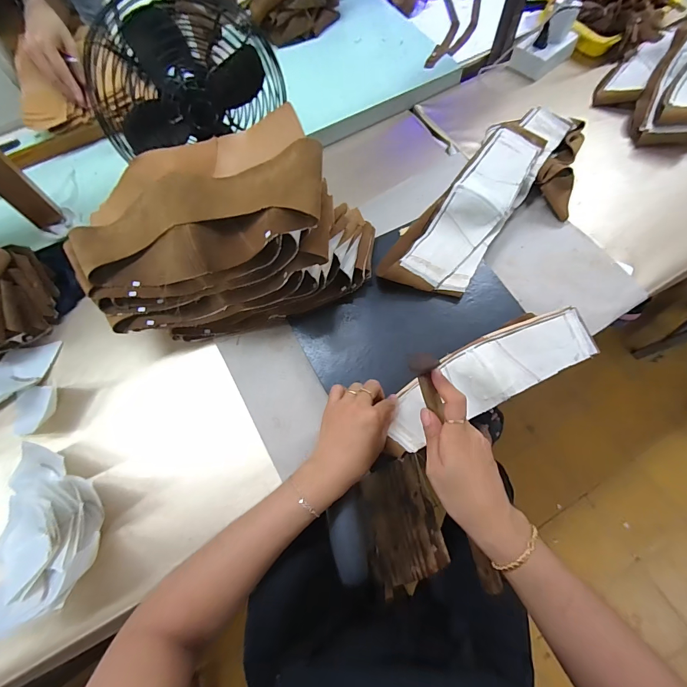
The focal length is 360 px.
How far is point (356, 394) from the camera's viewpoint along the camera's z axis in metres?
0.42

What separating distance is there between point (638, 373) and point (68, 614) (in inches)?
59.13

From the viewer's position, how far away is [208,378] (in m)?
0.52

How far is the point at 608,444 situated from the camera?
113.1 cm

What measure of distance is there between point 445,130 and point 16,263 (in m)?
0.73

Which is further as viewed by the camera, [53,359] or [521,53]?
[521,53]

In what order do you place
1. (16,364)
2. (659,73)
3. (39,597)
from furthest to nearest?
(659,73)
(16,364)
(39,597)

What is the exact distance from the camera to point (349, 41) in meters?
0.74

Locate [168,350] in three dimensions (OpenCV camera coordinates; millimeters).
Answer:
(-255, 11, 523)

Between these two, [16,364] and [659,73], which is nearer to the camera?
[16,364]

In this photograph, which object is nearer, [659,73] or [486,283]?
[486,283]

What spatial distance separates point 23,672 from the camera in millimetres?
408

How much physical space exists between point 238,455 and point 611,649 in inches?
16.55

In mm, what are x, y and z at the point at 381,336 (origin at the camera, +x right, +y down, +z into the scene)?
(55, -10, 519)

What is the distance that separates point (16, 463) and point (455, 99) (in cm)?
92.6

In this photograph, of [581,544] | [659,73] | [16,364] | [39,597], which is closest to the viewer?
[39,597]

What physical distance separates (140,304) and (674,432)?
1.49 meters

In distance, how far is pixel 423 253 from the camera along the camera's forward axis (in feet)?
1.72

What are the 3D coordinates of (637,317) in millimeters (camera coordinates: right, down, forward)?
(950, -83, 1162)

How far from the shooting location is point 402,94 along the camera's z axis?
0.68 metres

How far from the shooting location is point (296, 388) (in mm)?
511

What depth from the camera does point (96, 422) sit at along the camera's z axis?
1.657 ft

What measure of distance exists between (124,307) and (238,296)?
15.2 cm
